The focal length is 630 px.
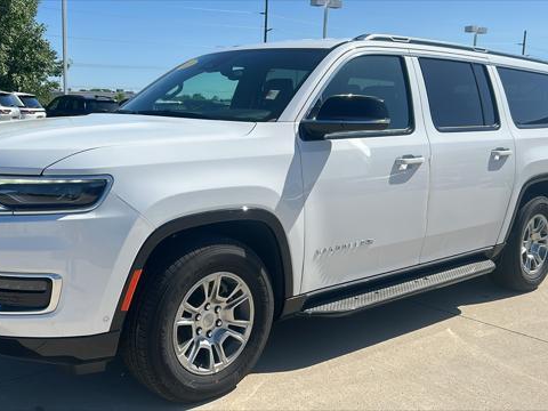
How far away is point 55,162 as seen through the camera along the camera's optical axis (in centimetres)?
272

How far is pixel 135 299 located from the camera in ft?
9.92

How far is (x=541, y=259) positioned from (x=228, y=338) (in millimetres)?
3538

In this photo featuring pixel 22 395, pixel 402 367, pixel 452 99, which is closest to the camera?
pixel 22 395

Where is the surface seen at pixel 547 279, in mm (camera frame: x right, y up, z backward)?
(2654, -716, -6262)

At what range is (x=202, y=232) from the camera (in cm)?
326

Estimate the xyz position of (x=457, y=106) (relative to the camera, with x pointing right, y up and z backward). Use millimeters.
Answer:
(1336, 722, -4669)

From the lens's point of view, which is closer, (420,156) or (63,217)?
(63,217)

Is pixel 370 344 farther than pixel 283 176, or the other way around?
pixel 370 344

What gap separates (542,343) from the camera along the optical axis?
451 cm

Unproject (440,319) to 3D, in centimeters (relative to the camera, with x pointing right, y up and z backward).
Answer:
(128, -88, -494)

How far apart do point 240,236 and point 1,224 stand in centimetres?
131

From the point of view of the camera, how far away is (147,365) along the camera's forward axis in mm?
3092

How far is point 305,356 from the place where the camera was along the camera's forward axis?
4065mm

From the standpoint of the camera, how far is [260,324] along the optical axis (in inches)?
139

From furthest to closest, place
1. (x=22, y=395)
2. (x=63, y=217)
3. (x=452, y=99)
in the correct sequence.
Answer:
1. (x=452, y=99)
2. (x=22, y=395)
3. (x=63, y=217)

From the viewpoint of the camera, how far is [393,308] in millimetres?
5113

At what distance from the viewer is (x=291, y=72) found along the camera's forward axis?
12.8 feet

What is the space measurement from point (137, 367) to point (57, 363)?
41cm

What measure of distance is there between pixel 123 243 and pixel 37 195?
43 cm

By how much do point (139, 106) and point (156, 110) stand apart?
0.71 feet

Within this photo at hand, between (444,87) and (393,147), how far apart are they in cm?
92

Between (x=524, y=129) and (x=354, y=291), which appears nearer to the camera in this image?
(x=354, y=291)
